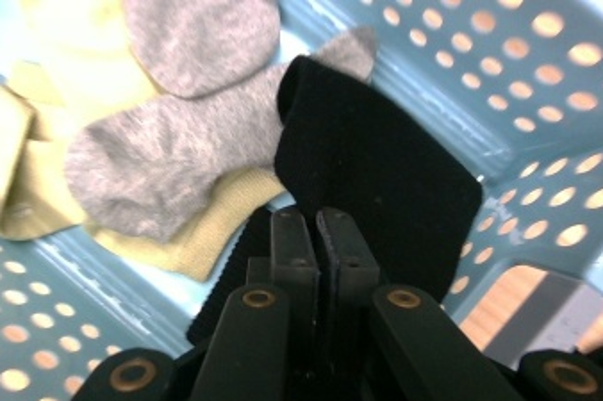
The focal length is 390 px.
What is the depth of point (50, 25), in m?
0.188
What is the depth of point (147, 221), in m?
0.172
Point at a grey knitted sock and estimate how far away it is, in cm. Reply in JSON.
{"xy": [202, 40], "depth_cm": 17.9}
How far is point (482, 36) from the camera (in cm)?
14.2
